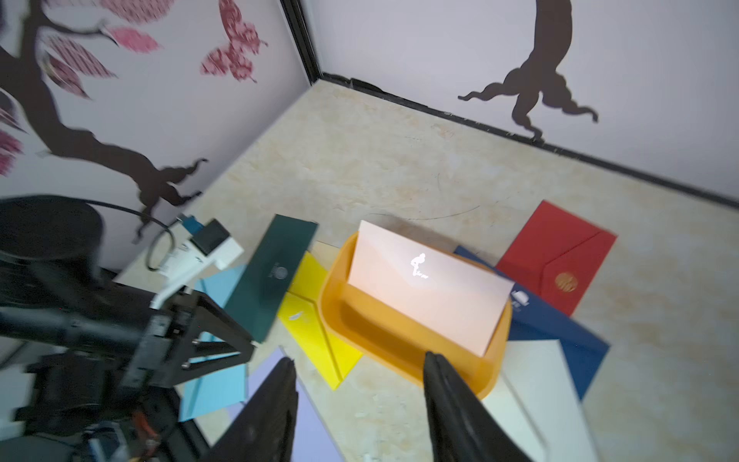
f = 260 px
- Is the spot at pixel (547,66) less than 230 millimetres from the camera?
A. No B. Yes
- A.
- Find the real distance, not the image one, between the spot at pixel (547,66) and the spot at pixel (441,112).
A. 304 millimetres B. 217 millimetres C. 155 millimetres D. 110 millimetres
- B.
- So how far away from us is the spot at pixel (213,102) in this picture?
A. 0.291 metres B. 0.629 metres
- B.
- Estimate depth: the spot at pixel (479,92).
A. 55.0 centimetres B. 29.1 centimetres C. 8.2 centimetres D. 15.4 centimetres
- A.
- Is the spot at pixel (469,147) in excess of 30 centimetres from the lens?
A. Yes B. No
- A.
